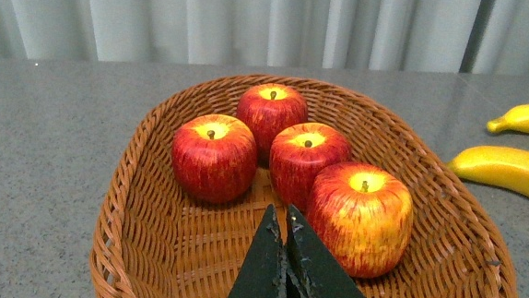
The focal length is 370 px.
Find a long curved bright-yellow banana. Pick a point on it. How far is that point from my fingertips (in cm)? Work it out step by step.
Where the fingertips would meet: pixel (272, 210), depth: about 10.2 cm
Long curved bright-yellow banana: pixel (501, 166), depth: about 34.7 cm
Forward = object depth - fingertip depth = 34.7 - 10.2 = 24.5 cm
Right of the fingertips: about 24.0 cm
Down from the fingertips: about 1.1 cm
Total distance = sqrt(forward^2 + right^2 + down^2) = sqrt(24.5^2 + 24.0^2 + 1.1^2) = 34.3 cm
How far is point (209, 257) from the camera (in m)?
0.261
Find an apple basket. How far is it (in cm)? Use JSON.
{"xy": [168, 252], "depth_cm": 25.5}
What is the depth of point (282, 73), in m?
0.624
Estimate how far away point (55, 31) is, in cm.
66.0
